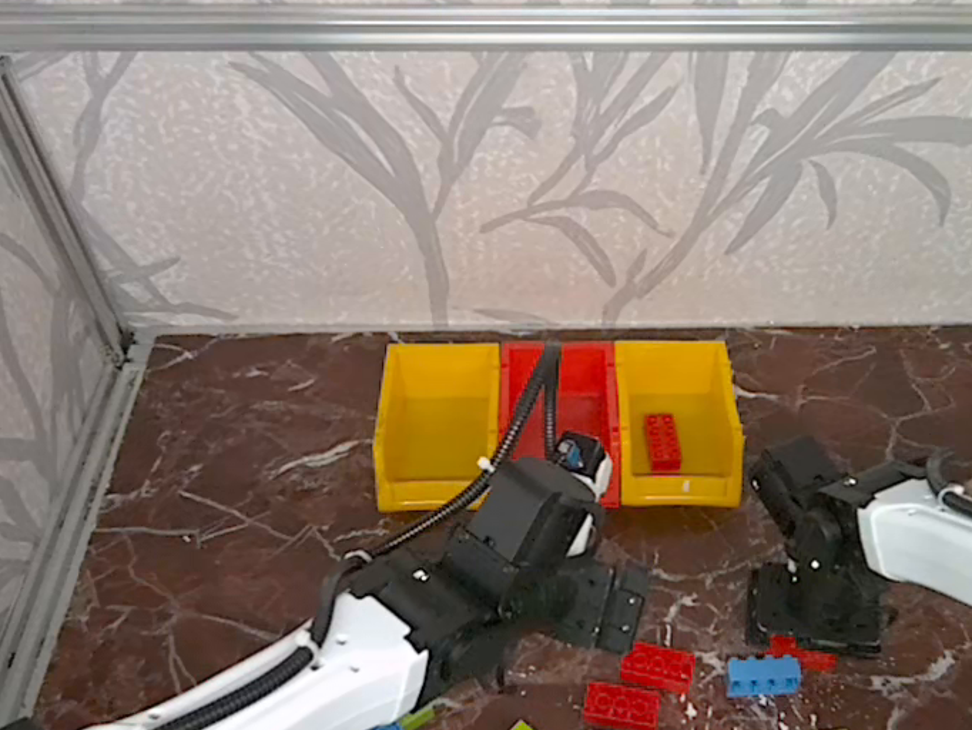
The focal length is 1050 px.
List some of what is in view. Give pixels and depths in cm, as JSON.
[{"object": "red lego brick", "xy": [632, 709], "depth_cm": 91.8}, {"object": "blue lego brick", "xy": [768, 675], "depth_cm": 93.5}]
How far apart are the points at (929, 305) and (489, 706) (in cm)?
71.7
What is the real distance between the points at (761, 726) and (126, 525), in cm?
65.6
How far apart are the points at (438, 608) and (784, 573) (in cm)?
40.6
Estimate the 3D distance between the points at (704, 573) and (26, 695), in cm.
64.5
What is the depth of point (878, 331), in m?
1.230
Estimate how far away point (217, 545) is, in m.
1.049
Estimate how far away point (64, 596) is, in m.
1.026
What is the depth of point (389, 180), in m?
1.112
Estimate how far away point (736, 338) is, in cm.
123.5
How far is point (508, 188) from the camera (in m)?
1.127
